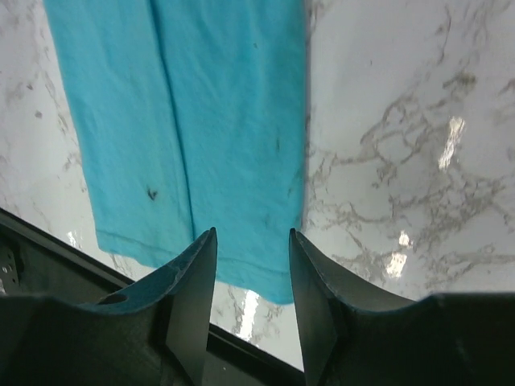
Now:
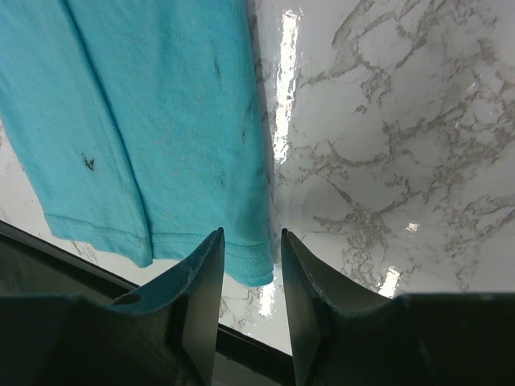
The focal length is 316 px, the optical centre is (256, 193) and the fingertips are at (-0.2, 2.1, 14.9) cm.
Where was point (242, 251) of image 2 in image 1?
[275, 276]
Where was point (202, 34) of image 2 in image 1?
[271, 121]
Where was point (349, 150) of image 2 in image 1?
[364, 211]
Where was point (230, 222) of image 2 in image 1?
[269, 253]
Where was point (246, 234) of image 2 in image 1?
[281, 263]
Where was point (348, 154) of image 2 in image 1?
[363, 213]
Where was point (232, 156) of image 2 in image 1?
[278, 204]
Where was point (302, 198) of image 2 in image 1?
[326, 240]
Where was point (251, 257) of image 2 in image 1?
[282, 281]
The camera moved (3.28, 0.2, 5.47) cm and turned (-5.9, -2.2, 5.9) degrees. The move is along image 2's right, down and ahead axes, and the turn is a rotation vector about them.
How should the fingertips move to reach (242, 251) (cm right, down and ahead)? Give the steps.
In image 1: (275, 276)
Lens distortion: small
Without the rotation = (275, 276) rotated by (5.9, 2.2, -5.9) degrees = (293, 239)
Shift in x = 293 - 242 = 51 px
Pixels from centre = 293 - 256 = 37 px
Depth = (focal length · move right - pixels from centre · move ahead) / shift = (316 · 3.28 - 37 · 5.47) / 51 = (1036.48 - 202.39) / 51 = 834.09 / 51 = 16.4 cm
Right of the camera = (x - centre x) · depth / focal length = (242 - 256) · 16.4 / 316 = -0.7 cm
Down from the camera = (y - centre y) · depth / focal length = (251 - 193) · 16.4 / 316 = 3.0 cm
Offset = (right, down, depth) - fingertips = (-0.7, 3.0, 16.4) - (-0.2, 2.1, 14.9) = (-0.5, 0.9, 1.5) cm
Between the fingers? maybe
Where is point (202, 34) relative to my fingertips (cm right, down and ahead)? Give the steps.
In image 1: (271, 121)
Lens distortion: small
Without the rotation = (271, 121) rotated by (5.9, 2.2, -5.9) degrees = (274, 84)
Shift in x = 274 - 202 = 72 px
Pixels from centre = 274 - 256 = 18 px
Depth = (focal length · move right - pixels from centre · move ahead) / shift = (316 · 3.28 - 18 · 5.47) / 72 = (1036.48 - 98.46) / 72 = 938.02 / 72 = 13.0 cm
Right of the camera = (x - centre x) · depth / focal length = (202 - 256) · 13.0 / 316 = -2.2 cm
Down from the camera = (y - centre y) · depth / focal length = (34 - 193) · 13.0 / 316 = -6.5 cm
Offset = (right, down, depth) - fingertips = (-2.2, -6.5, 13.0) - (-0.2, 2.1, 14.9) = (-2.0, -8.6, -1.9) cm
Between the fingers? no
